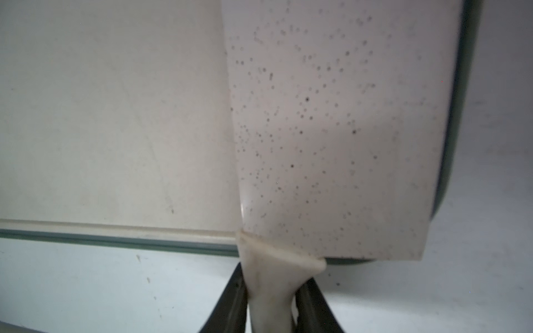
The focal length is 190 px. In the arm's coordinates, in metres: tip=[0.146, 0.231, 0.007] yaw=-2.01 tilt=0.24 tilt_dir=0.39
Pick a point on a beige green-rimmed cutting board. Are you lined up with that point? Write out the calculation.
Beige green-rimmed cutting board: pixel (163, 110)
Spot straight below the gripper: (267, 272)
Error right in the image ≈ -0.047 m
Error up in the image ≈ 0.074 m
Image right, in the arm's axes = (cos(yaw), sin(yaw)) = (cos(-2.01), sin(-2.01)) = (-0.425, -0.905)
Image up, in the arm's axes = (-sin(yaw), cos(yaw)) = (0.905, -0.425)
Move = error right × image right + error up × image up = -0.047 × (-0.425, -0.905) + 0.074 × (0.905, -0.425) = (0.087, 0.011) m
Target = tip + move = (0.146, 0.231) + (0.087, 0.011) = (0.233, 0.242) m
Length of the move = √(0.087² + 0.011²) = 0.088 m
Lined up (within 0.02 m)? 0.088 ≥ 0.02, so no
